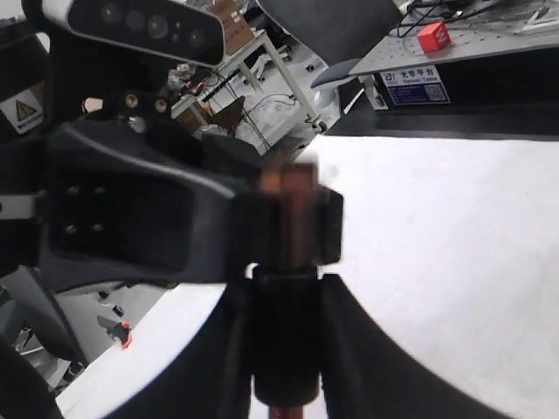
Query: For this photo, is the surface at (x=109, y=209) or the surface at (x=227, y=335) closer to the camera?
(a) the surface at (x=109, y=209)
(b) the surface at (x=227, y=335)
Result: (b) the surface at (x=227, y=335)
Query: In three-dimensional space, how far apart are the surface at (x=378, y=304) and the surface at (x=227, y=335)?
(a) 65.4 cm
(b) 36.3 cm
Result: (b) 36.3 cm
Query: is the surface at (x=378, y=304) more distant from the lens than the surface at (x=76, y=259)
(a) Yes
(b) No
Result: (a) Yes
Query: Is the surface at (x=376, y=383) more than 15 cm from where the picture was taken?
(a) Yes
(b) No
Result: (b) No
Query: How far away does the surface at (x=501, y=271) sit from the point where this was shot?
(a) 38.0 cm
(b) 53.8 cm
Result: (a) 38.0 cm
Query: Looking at this photo, what's the depth of the surface at (x=273, y=145)?
(a) 396.7 cm
(b) 248.4 cm
(c) 633.7 cm
Result: (b) 248.4 cm
